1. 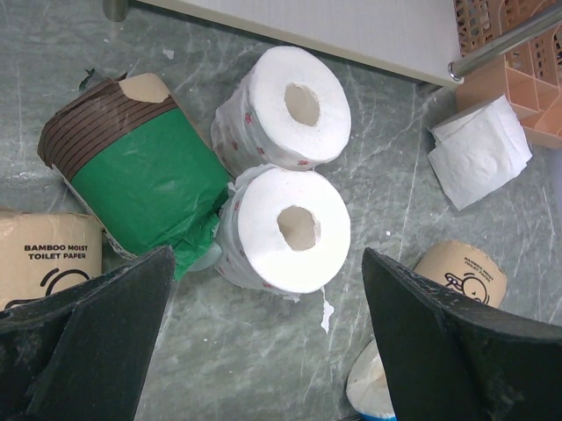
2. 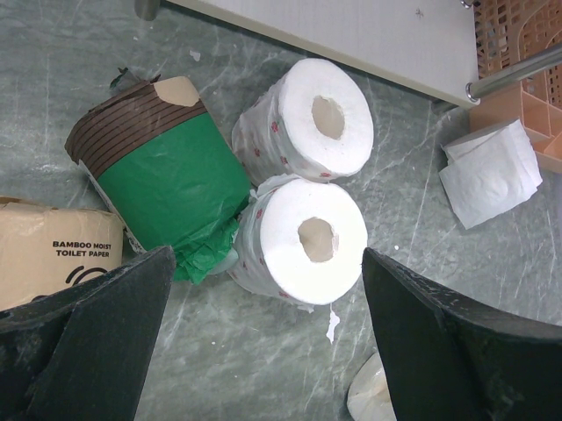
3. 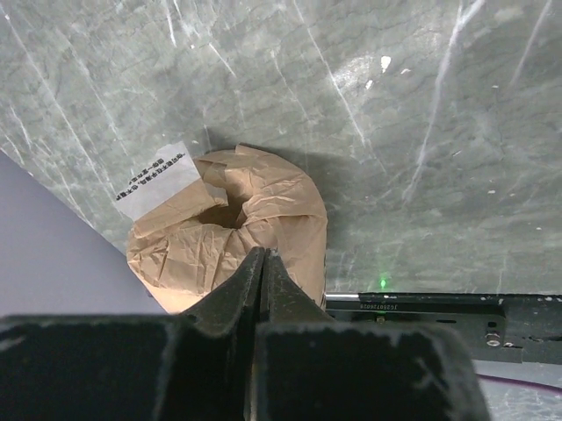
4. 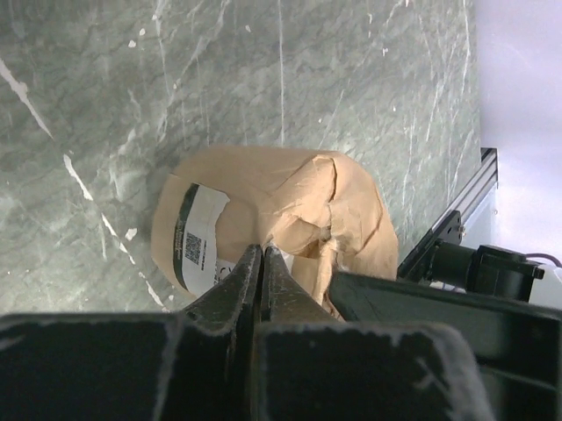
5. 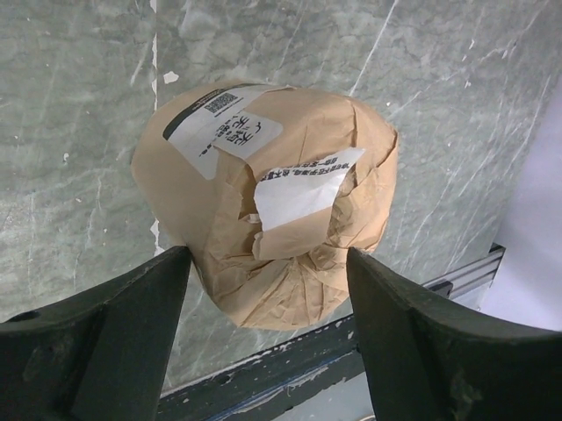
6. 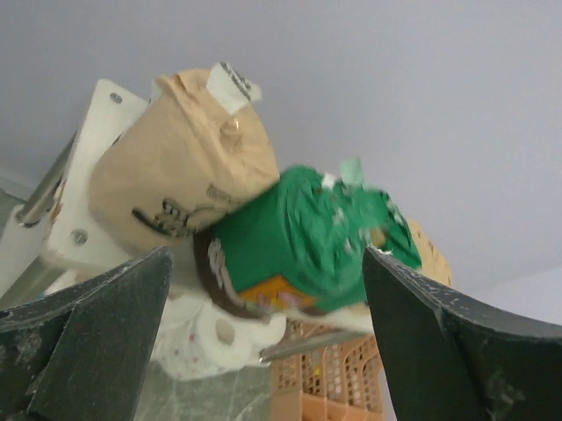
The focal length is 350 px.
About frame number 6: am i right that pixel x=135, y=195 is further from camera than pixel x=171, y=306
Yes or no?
No.

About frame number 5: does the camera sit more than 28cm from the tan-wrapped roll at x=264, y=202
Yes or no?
No.

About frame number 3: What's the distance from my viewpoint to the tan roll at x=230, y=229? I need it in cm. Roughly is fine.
16cm.

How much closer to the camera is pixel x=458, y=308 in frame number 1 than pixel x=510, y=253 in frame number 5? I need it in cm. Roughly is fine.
57cm.

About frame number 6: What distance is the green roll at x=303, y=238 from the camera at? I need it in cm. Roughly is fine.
24cm.

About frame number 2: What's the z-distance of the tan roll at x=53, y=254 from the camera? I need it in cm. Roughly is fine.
21cm.

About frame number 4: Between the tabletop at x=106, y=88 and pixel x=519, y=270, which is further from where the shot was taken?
Pixel x=519, y=270.

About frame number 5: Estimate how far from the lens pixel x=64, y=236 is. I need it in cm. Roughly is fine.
20cm.

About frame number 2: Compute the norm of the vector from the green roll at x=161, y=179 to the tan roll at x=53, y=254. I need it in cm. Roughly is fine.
9cm.

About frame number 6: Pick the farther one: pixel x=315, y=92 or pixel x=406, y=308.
Pixel x=315, y=92.

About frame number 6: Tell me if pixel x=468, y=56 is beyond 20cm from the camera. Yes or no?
Yes.

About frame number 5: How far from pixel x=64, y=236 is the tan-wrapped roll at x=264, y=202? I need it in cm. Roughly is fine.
15cm.

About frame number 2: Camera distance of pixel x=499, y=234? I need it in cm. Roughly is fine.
62cm.

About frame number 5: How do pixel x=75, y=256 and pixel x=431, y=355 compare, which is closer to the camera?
Pixel x=431, y=355.

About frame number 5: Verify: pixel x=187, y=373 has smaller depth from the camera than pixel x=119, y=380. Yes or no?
No.

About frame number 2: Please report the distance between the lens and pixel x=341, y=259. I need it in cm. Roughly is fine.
30cm.

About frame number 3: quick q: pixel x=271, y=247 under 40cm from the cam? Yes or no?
Yes.

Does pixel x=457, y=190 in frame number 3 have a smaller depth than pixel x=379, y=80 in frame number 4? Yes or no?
Yes.

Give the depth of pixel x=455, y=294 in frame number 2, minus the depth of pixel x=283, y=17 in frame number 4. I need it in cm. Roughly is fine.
-19cm.

